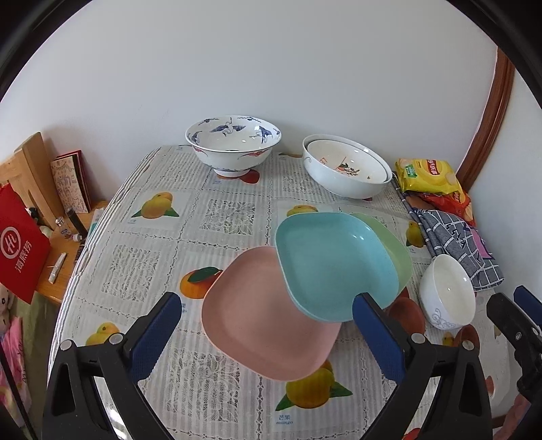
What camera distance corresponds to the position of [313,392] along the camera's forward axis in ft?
0.570

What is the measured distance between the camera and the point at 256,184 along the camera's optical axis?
0.382 meters

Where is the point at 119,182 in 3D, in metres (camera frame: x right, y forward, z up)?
(-0.472, 0.524, 0.168)

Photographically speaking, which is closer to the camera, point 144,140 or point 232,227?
point 232,227

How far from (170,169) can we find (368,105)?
18.92 inches

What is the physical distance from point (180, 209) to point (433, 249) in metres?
0.473

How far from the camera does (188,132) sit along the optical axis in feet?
1.103

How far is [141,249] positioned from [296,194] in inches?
10.97

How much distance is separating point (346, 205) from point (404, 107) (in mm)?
348

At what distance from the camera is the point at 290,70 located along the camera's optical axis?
0.345m

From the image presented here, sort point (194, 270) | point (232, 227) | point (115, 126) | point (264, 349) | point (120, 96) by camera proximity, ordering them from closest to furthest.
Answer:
point (264, 349), point (194, 270), point (232, 227), point (120, 96), point (115, 126)

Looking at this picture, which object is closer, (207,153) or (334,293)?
(334,293)

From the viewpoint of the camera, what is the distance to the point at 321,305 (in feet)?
0.660

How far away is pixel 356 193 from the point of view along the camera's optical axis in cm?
34.6

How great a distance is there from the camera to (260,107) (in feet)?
1.348

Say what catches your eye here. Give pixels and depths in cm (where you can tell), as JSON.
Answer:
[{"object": "red bag", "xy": [20, 244]}, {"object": "pink plate", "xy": [261, 322], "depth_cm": 21.8}, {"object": "blue plate", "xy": [334, 264], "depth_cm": 24.2}, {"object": "blue-patterned bowl", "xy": [234, 144], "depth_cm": 42.5}, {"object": "green plate", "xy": [396, 247], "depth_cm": 29.2}]

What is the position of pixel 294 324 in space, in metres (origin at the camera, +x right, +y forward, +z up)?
(0.030, 0.218, -0.099)

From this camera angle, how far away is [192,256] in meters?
0.266
